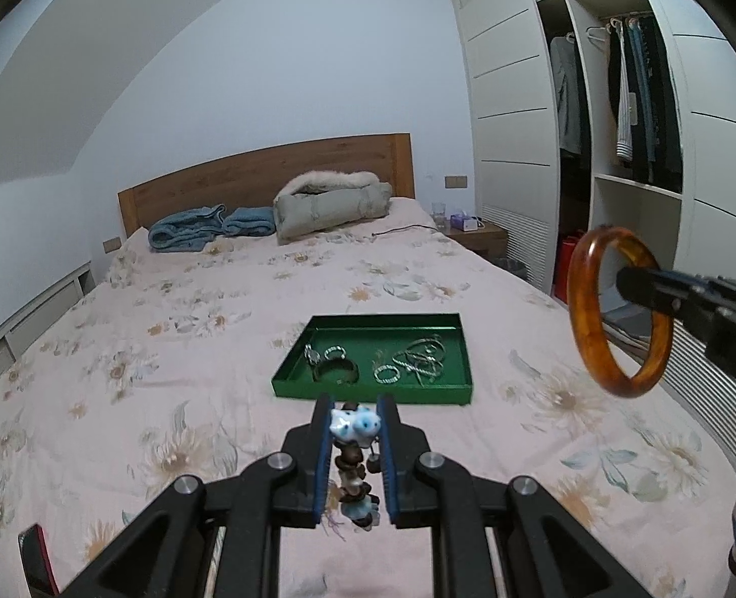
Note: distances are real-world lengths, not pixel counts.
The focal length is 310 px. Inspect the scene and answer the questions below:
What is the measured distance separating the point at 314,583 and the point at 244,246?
1.377 meters

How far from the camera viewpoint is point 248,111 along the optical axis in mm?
1485

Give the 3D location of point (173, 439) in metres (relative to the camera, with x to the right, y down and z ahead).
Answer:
(-0.289, 0.205, 0.359)

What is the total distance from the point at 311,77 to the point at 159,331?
1.632m

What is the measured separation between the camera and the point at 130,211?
1.491 meters

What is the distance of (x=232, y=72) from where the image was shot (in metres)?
1.362

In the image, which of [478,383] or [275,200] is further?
[275,200]

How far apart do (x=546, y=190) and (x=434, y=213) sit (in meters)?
0.699

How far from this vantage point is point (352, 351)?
0.557 metres

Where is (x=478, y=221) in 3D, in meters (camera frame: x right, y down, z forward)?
(0.677, -0.485, 1.785)

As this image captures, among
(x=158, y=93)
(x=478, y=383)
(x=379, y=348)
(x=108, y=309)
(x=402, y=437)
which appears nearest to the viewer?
(x=402, y=437)

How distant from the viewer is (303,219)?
4.237ft

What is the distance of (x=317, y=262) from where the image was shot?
1.051 meters

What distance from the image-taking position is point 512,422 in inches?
14.16

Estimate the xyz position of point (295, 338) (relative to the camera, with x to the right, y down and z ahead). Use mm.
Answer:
(-147, 78, 610)

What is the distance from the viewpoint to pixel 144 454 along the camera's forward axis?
325 millimetres

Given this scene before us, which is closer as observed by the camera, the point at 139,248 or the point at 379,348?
the point at 379,348

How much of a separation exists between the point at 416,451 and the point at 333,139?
183.6cm

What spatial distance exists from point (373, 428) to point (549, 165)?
63.10 inches

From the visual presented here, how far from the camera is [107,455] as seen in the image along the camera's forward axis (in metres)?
0.309

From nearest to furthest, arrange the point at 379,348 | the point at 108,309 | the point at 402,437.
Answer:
the point at 402,437 → the point at 379,348 → the point at 108,309

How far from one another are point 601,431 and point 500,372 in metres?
0.193

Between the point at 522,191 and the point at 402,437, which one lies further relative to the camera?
the point at 522,191
